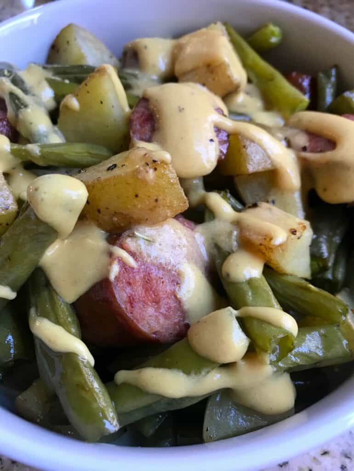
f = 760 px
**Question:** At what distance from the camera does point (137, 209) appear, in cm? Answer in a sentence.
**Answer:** Seen from the camera, point (137, 209) lies at a depth of 22 centimeters.

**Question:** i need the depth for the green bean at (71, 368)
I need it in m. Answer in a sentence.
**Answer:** Looking through the camera, the green bean at (71, 368) is about 0.20 meters away.

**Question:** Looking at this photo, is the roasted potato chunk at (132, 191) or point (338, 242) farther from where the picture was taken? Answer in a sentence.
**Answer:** As for the roasted potato chunk at (132, 191) and point (338, 242), the farther away is point (338, 242).

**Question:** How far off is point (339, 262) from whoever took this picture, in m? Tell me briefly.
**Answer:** Point (339, 262) has a depth from the camera of 0.25 meters.

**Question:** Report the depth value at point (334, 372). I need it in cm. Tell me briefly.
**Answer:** The distance between the lens and point (334, 372) is 23 centimeters.

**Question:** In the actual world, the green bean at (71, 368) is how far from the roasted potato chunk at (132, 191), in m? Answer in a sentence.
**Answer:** The 3D distance between the green bean at (71, 368) and the roasted potato chunk at (132, 191) comes to 0.05 meters.

